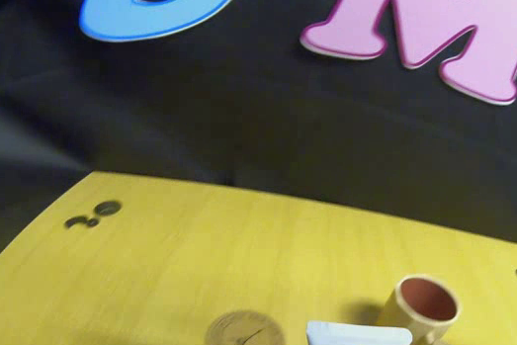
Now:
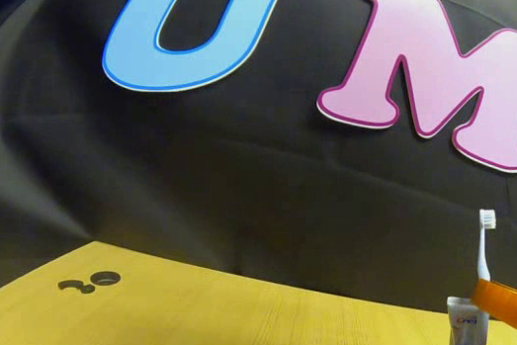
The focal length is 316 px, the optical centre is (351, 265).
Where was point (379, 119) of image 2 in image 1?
[364, 50]
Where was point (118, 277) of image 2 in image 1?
[119, 204]
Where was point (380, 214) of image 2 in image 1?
[364, 135]
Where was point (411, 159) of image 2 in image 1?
[396, 87]
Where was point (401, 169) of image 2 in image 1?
[386, 96]
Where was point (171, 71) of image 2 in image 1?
[151, 20]
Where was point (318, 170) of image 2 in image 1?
[304, 95]
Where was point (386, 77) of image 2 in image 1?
[373, 13]
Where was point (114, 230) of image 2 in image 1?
[110, 159]
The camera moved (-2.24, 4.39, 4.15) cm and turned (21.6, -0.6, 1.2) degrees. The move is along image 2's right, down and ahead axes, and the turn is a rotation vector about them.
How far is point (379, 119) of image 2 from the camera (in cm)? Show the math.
Same point in image 1: (364, 50)
Lens distortion: too large to triangulate
Depth by eye ~ 41.2 cm
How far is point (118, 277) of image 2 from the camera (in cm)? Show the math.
Same point in image 1: (119, 204)
Lens distortion: too large to triangulate
Depth by eye ~ 40.9 cm
